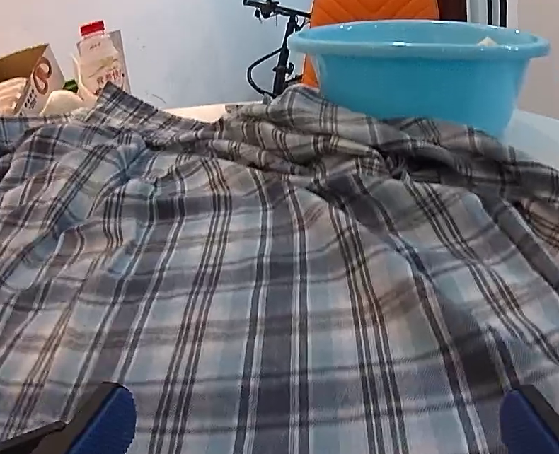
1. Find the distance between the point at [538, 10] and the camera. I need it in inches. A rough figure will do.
around 49 in
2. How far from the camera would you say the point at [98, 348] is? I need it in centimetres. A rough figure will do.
around 25 cm
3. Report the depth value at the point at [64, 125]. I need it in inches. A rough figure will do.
around 20 in
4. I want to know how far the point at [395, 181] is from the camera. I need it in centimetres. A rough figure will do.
around 31 cm
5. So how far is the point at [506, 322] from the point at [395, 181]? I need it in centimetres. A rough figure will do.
around 13 cm
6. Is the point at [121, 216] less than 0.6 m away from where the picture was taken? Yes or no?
yes
